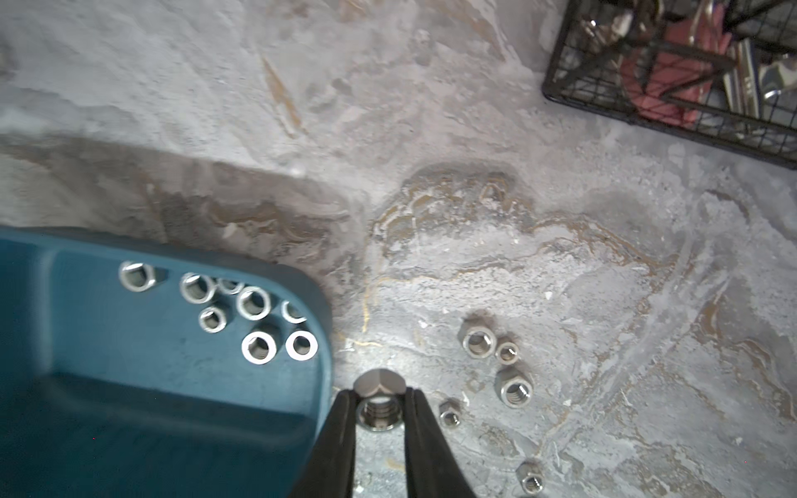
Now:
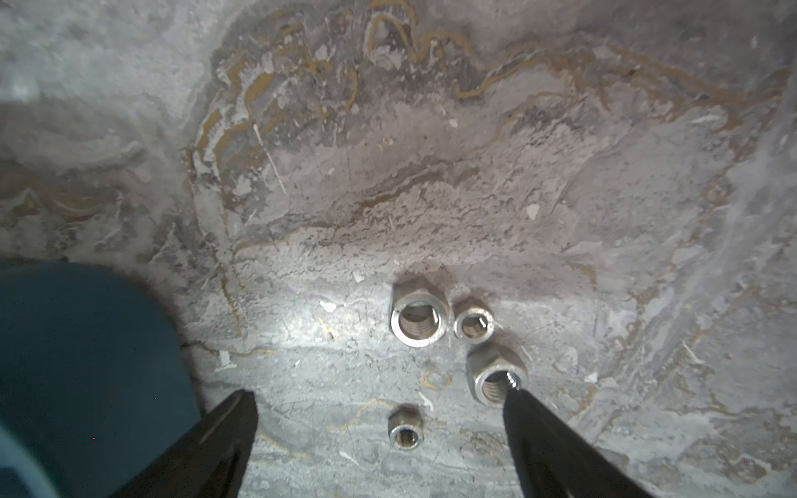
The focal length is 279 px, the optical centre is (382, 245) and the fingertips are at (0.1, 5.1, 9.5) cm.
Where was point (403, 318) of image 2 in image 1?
[469, 340]
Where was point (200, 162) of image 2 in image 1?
[377, 229]
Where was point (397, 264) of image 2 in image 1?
[469, 308]
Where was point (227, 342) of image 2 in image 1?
[354, 333]
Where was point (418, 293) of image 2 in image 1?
[481, 327]
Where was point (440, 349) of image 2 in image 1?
[482, 365]
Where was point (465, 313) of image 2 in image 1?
[504, 345]
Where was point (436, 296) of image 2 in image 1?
[491, 331]
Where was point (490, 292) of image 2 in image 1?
[517, 336]
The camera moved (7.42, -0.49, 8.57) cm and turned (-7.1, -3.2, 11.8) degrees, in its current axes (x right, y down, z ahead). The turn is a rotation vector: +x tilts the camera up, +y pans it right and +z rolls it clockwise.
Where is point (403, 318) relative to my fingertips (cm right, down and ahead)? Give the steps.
In image 1: (469, 340)
Lens distortion: small
Without the rotation = (469, 340) rotated by (7.1, 3.2, -11.8) degrees = (498, 284)
Parallax in x = 498 - 403 = 95 px
Pixels from centre = 498 - 382 = 116 px
Depth = (focal length * move right - pixels from centre * move ahead) / parallax = (279 * 7.42 - 116 * 8.57) / 95 = (2070.18 - 994.12) / 95 = 1076.06 / 95 = 11.3 cm
Right of the camera: about 0.8 cm
Down from the camera: about 2.8 cm
From the fingertips = (right, down, depth) - fingertips = (0.8, 2.8, 11.3) - (0.1, 5.1, 9.5) = (0.7, -2.3, 1.8) cm
If I closed now, would that point be between the fingertips? no
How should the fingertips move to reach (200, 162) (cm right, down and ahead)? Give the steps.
In image 1: (377, 229)
Lens distortion: small
Without the rotation = (377, 229) rotated by (7.1, 3.2, -11.8) degrees = (386, 194)
Parallax in x = 386 - 200 = 186 px
Pixels from centre = 386 - 382 = 4 px
Depth = (focal length * move right - pixels from centre * move ahead) / parallax = (279 * 7.42 - 4 * 8.57) / 186 = (2070.18 - 34.28) / 186 = 2035.9 / 186 = 10.9 cm
Right of the camera: about -7.1 cm
Down from the camera: about -3.0 cm
From the fingertips = (right, down, depth) - fingertips = (-7.1, -3.0, 10.9) - (0.1, 5.1, 9.5) = (-7.2, -8.1, 1.4) cm
If I closed now, would that point be between the fingertips? no
